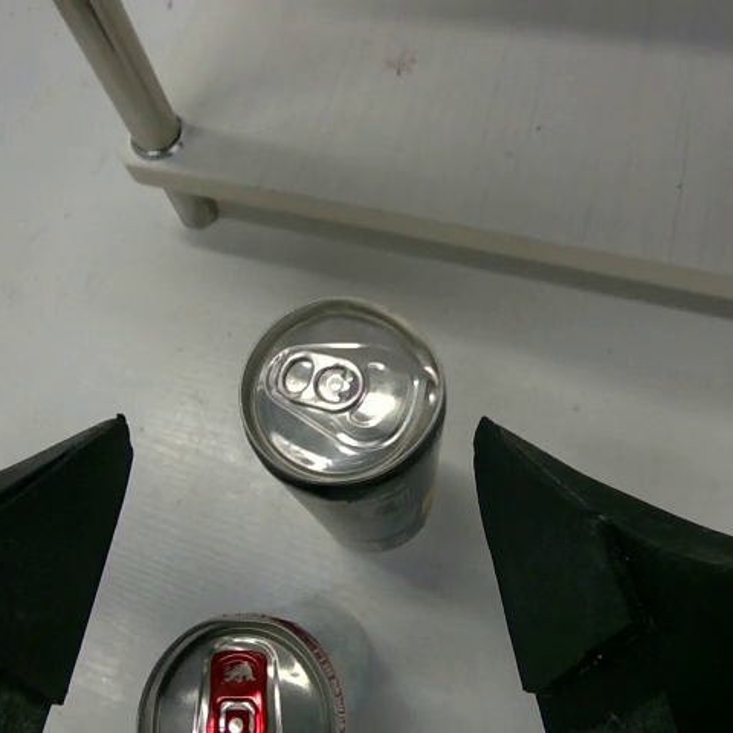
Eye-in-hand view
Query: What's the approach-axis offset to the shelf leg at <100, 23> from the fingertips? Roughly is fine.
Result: 17 cm
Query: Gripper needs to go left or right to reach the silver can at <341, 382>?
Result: right
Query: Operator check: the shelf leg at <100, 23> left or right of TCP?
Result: left
